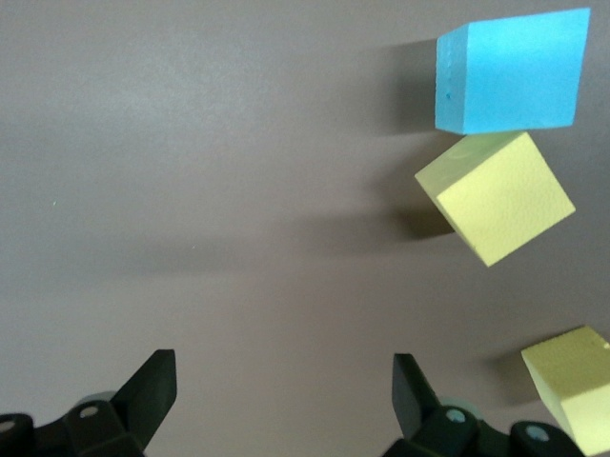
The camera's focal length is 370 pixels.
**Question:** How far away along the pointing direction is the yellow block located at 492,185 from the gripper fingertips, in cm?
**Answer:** Around 6.1 cm forward.

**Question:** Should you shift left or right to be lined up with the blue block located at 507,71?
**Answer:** Right, that's it.

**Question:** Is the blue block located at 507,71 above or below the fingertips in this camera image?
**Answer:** In the camera image, the blue block located at 507,71 is above the fingertips.

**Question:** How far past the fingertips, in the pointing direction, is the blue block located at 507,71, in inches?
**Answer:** Roughly 1.8 in ahead of the tips.

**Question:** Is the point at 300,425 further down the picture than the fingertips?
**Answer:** Yes.

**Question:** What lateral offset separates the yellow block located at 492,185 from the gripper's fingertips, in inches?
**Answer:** 4.7 in to the right or so.

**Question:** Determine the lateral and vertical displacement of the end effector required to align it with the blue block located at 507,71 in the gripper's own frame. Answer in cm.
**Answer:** Shift 11.8 cm to the right and 14.6 cm up.

